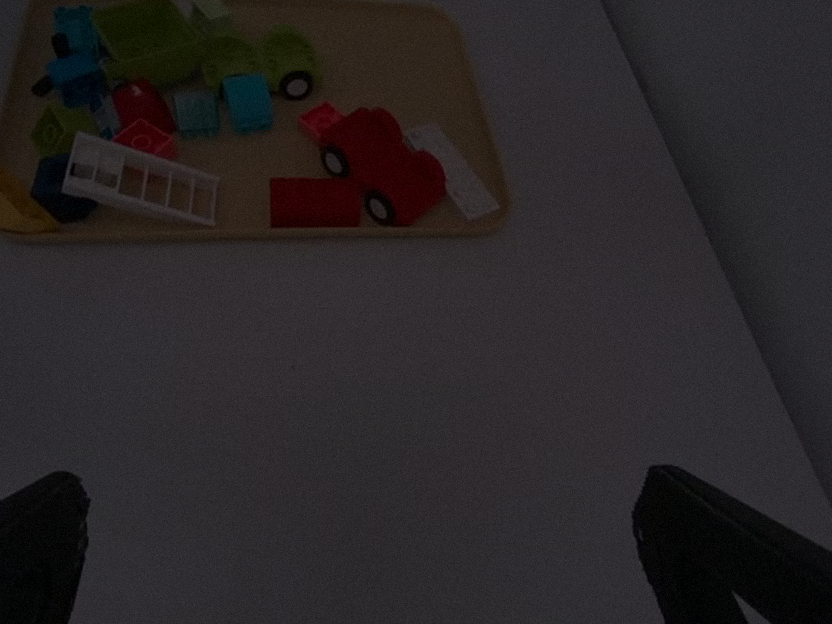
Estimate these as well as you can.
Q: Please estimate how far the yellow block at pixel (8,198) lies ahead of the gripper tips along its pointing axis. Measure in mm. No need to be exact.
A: about 273 mm
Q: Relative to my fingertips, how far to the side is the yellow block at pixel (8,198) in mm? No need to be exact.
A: left by 221 mm
